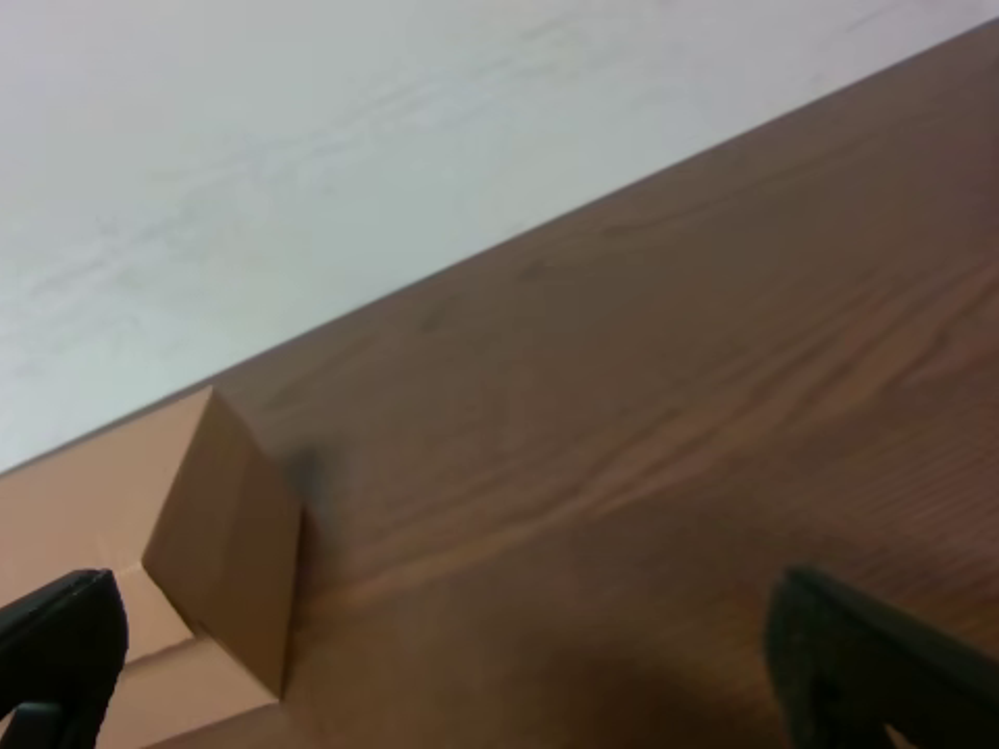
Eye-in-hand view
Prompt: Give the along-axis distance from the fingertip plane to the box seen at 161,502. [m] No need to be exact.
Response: In the pointing direction, the distance still to close between the jaws and the box seen at 161,502 is 0.16 metres.

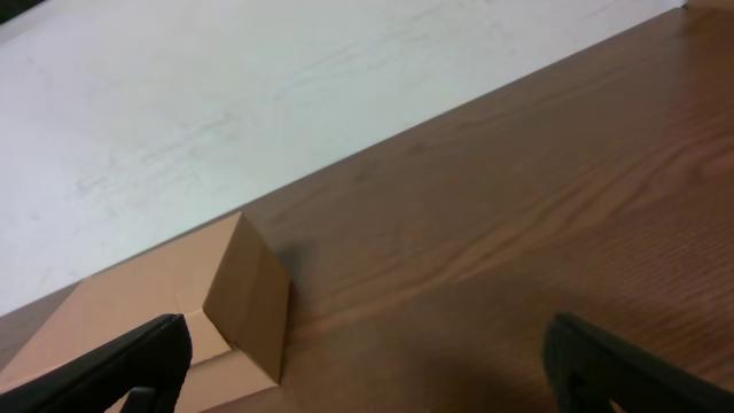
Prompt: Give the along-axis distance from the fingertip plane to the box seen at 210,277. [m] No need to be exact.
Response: In the pointing direction, the distance still to close between the jaws and the box seen at 210,277 is 0.16 metres.

